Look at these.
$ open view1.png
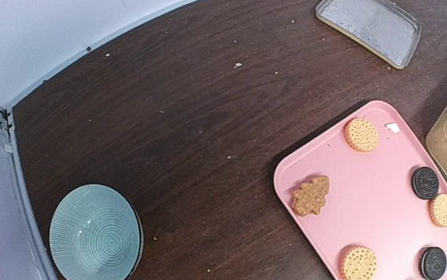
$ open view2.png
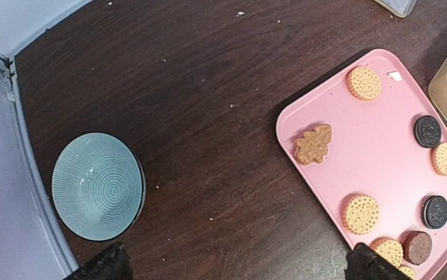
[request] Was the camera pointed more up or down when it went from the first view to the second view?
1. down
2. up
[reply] 1
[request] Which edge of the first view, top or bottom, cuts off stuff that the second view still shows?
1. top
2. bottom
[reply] 2
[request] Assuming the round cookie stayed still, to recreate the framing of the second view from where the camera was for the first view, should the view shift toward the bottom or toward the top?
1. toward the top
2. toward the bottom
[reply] 2
